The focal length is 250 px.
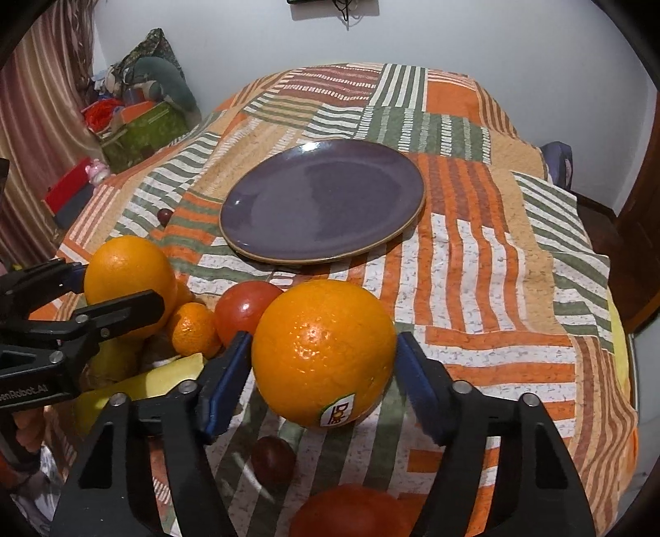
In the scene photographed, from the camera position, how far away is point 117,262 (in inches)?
4.13

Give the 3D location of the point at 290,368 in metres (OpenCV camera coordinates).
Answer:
(-0.012, 0.033, 0.086)

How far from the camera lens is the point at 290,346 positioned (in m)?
0.088

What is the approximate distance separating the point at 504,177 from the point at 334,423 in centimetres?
30.2

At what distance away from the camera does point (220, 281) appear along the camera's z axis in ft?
0.603

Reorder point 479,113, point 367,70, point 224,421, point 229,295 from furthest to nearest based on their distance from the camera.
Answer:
point 367,70 → point 479,113 → point 229,295 → point 224,421

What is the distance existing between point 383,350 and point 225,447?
0.311 feet

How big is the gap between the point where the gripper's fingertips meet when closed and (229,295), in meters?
0.059

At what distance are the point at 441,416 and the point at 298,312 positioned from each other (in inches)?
2.45

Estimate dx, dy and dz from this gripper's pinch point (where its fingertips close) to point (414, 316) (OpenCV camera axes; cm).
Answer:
(5.5, -1.1, 1.7)

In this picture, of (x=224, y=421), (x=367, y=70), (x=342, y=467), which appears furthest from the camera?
(x=367, y=70)

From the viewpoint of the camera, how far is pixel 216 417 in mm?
64

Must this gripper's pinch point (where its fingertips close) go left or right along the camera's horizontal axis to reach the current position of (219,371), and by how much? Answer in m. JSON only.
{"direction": "left", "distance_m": 0.038}

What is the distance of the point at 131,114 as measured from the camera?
0.890 meters

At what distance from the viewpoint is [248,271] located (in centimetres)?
18.7

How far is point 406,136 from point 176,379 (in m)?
0.405

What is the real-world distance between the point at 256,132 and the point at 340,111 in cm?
15.6

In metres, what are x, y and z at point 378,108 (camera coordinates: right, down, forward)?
(0.097, -0.289, 0.373)

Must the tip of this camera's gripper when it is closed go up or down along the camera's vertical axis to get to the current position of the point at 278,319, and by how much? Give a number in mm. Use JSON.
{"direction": "up", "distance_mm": 19}

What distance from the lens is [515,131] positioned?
1.235 feet

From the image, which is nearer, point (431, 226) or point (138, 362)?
point (138, 362)

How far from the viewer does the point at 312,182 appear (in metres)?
0.247

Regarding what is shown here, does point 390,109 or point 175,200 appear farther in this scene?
point 390,109

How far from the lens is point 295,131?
35.3 centimetres

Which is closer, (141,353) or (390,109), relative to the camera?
(141,353)

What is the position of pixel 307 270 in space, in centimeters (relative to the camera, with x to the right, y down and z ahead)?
(-1.1, -0.2, 17.7)
